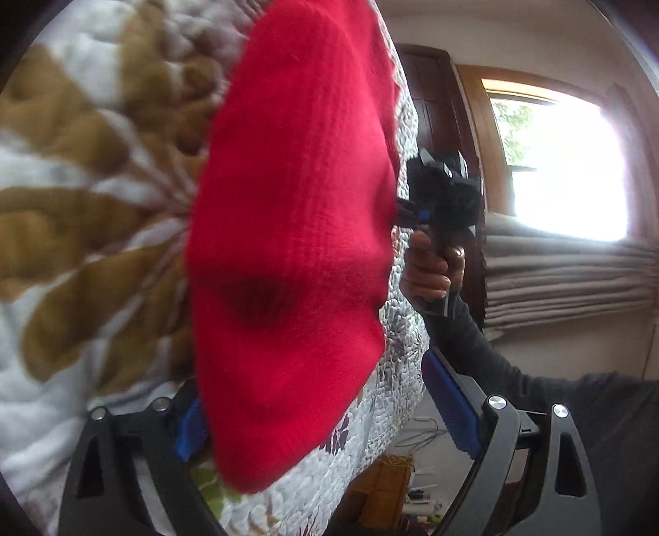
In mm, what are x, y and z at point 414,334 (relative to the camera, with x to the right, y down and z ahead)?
(193, 122, 539)

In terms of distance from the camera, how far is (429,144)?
3.340ft

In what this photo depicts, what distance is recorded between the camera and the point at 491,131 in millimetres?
982

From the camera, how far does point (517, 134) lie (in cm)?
100.1

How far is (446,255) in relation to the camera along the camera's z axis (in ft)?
0.94

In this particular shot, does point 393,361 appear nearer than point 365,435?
No

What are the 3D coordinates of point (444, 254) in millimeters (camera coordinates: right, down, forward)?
(141, -32, 286)

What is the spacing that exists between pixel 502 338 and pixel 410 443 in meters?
1.10

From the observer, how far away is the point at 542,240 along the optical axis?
869 millimetres

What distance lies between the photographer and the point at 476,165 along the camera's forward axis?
1.01 meters

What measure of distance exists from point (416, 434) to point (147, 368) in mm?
1992

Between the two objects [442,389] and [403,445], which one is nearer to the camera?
[442,389]

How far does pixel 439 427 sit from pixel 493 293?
1.14 metres

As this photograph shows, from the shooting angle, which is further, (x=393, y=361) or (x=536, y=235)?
(x=536, y=235)

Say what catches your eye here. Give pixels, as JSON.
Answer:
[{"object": "bright window", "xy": [560, 165]}, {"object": "quilted floral bedspread", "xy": [82, 206]}, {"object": "red knitted garment", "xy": [297, 231]}]

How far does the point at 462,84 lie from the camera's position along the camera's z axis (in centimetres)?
96.4

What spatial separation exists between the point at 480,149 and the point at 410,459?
2.11 metres

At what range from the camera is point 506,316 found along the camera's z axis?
0.98m
